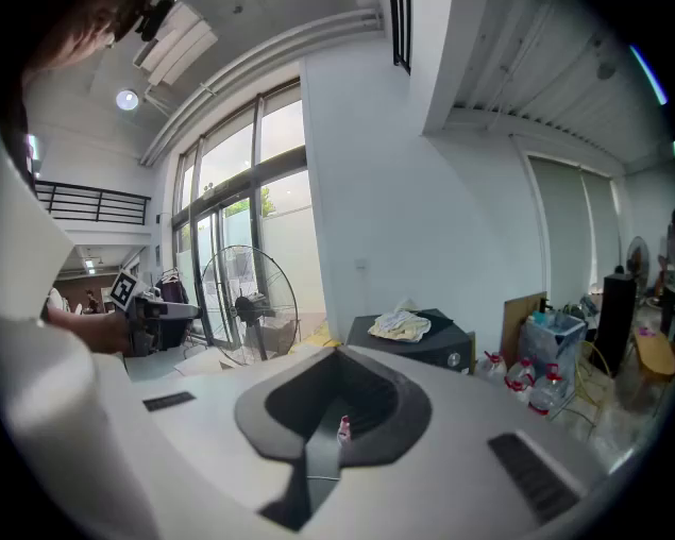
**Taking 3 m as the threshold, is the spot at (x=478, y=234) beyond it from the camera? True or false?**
false

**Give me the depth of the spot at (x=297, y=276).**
1.92 m

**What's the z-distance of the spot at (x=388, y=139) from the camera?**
1.24 m

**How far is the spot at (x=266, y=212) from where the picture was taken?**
2.01 m

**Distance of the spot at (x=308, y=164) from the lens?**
1.46 m

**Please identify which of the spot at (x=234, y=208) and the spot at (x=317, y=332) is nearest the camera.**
the spot at (x=317, y=332)

